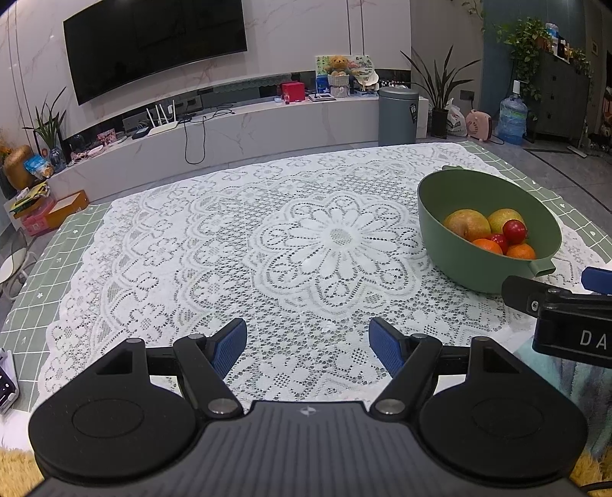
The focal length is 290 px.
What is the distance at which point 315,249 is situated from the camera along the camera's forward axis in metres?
0.375

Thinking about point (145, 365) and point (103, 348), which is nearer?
point (145, 365)

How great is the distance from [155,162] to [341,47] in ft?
4.843

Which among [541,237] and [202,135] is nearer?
[541,237]

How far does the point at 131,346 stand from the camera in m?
0.082

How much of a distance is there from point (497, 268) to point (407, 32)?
2185 millimetres

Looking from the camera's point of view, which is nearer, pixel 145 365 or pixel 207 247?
pixel 145 365

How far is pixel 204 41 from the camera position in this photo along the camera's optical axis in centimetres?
130.7

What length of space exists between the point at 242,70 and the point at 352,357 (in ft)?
6.298

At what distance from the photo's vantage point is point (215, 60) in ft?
4.834

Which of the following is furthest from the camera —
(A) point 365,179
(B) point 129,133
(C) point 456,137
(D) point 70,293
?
(C) point 456,137

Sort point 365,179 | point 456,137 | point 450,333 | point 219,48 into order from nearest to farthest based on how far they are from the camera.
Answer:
point 450,333
point 365,179
point 219,48
point 456,137

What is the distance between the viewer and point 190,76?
1499 millimetres

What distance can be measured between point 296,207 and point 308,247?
107 mm

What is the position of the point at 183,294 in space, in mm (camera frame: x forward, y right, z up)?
(333, -155, -49)

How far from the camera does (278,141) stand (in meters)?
1.701

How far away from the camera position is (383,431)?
5.2 cm

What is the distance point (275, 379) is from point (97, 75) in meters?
2.105

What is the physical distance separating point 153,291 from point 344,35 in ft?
6.603

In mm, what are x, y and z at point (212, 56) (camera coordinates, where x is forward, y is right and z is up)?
(1389, -586, 1237)

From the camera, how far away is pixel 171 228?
44.8 cm

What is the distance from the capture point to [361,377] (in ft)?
0.782

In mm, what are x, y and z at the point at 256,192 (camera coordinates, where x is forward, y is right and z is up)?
(514, -93, 116)
